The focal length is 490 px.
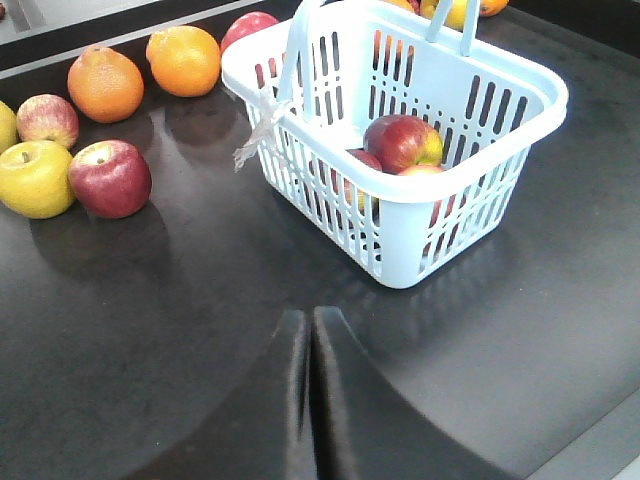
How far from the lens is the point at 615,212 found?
493mm

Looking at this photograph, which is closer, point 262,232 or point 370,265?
point 370,265

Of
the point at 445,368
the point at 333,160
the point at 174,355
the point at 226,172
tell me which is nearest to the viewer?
the point at 333,160

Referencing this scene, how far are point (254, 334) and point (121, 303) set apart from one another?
0.13 m

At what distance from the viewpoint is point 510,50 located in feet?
2.41

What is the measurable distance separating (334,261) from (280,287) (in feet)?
0.19

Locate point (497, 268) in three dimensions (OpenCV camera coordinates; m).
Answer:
(0.174, 0.044, 0.456)

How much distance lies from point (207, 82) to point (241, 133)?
0.327 feet

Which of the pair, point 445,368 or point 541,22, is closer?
point 445,368

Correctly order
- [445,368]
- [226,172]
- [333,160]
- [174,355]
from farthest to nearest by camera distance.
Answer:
[226,172]
[174,355]
[445,368]
[333,160]

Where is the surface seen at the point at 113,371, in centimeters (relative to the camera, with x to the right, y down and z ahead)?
(-16.1, 12.5, 41.1)

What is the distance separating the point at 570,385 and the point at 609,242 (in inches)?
6.43

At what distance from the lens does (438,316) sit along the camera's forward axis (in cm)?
42.4

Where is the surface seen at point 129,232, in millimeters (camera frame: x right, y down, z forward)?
(-189, 13, 525)

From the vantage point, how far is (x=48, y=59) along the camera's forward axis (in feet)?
2.19

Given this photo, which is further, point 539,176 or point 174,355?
point 539,176

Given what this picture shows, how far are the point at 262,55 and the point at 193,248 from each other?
0.668ft

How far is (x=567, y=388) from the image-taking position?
1.224 ft

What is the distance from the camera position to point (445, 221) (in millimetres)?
390

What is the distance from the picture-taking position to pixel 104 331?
0.44 meters

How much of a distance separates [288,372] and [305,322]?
0.02 meters

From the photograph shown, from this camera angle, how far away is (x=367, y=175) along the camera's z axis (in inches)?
13.13

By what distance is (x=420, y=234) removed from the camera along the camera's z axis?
1.239ft
